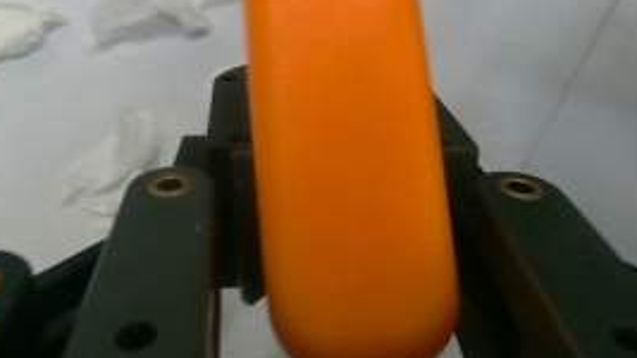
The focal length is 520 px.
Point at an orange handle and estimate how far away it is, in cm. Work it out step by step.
Location: (361, 273)
Opposite edges: (253, 132), (433, 114)
Size in pixels = √((433 - 253)² + (132 - 114)²) = 181 px
True size ≈ 2.7 cm
Distance from the camera = focal length · true size / size in pixels = 520 · 2.7 / 181 = 7.8 cm
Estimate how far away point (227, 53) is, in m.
0.227
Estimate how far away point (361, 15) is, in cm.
8.0
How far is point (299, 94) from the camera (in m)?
0.077
